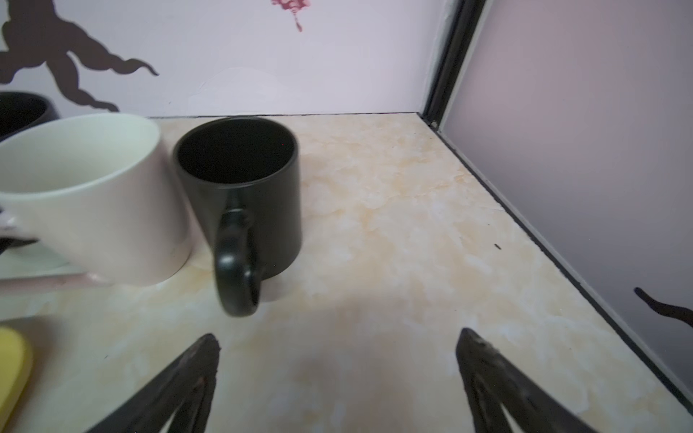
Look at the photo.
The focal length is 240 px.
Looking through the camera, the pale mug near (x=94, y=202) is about 0.13 metres away.
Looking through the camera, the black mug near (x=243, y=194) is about 0.14 metres away.
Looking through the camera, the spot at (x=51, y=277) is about 0.19 metres away.
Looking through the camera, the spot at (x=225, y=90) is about 0.41 metres away.
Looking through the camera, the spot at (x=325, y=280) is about 0.21 metres away.
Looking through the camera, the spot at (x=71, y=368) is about 0.15 metres away.
